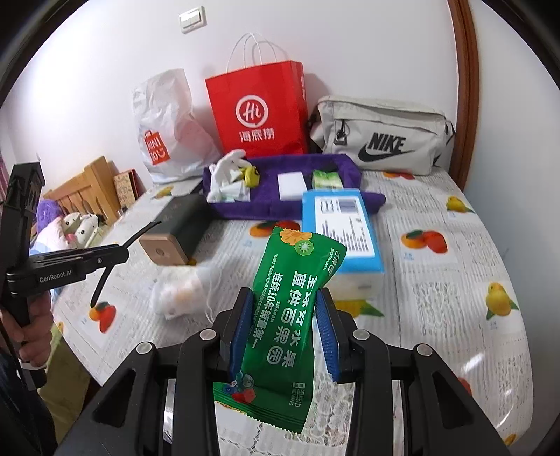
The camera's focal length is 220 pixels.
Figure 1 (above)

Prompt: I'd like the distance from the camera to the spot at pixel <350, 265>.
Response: About 21.2 cm.

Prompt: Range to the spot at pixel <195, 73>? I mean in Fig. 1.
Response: About 49.4 cm.

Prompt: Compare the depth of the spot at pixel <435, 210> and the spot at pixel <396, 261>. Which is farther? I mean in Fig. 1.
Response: The spot at pixel <435, 210>.

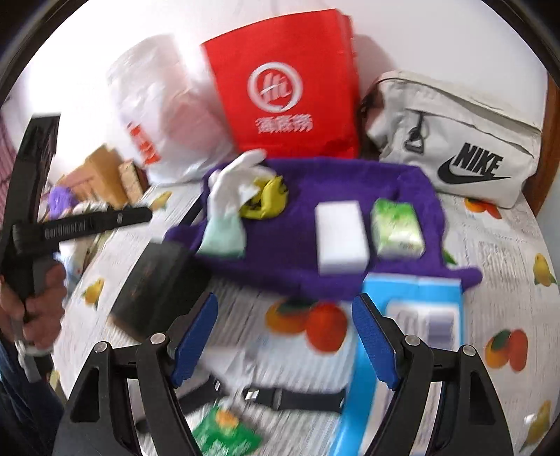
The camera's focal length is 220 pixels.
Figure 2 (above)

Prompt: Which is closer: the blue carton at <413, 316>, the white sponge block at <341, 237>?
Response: The blue carton.

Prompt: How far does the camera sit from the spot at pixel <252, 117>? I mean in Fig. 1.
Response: About 47.3 cm.

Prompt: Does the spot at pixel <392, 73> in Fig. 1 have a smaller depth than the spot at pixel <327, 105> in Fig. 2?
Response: Nope.

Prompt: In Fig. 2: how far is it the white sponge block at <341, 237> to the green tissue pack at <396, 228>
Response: About 6.5 cm.

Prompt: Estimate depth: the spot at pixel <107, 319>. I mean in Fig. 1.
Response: About 24.6 cm.

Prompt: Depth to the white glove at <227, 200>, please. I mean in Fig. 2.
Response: About 28.1 cm.

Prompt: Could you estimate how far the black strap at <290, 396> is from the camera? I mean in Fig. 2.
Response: About 15.7 cm.

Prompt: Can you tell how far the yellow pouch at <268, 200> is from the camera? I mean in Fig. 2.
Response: About 28.8 cm.

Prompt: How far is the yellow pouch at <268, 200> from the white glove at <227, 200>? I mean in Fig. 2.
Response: About 5.5 cm.

